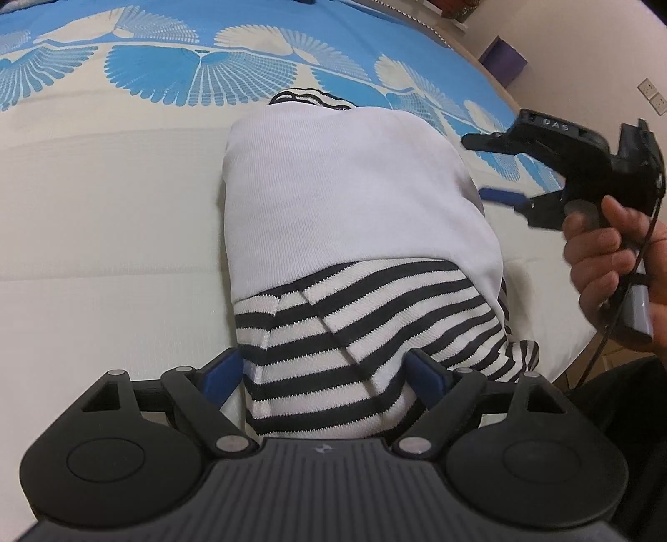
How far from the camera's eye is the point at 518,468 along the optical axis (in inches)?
1.78

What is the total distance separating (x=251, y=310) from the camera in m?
0.145

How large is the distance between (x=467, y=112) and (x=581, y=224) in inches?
21.47

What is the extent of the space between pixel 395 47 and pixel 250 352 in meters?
0.847

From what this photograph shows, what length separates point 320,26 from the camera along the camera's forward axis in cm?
51.1

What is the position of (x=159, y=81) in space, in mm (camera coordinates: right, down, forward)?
(-184, -218, 253)

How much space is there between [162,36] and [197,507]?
50.9 centimetres

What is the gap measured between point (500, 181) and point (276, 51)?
449 millimetres

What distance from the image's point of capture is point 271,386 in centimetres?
12.9

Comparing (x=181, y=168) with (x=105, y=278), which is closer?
(x=105, y=278)

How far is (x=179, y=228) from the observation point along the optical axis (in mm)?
186

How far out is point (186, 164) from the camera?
0.212 meters

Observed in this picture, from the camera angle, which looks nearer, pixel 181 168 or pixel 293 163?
pixel 293 163

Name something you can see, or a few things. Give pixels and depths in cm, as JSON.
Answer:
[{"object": "bed", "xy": [104, 249], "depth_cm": 15.6}]

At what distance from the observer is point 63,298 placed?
0.441 ft

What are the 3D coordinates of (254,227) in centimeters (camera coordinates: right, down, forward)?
(-3.8, -2.7, 15.8)

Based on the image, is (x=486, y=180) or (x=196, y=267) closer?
(x=196, y=267)

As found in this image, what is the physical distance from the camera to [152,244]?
0.566 feet
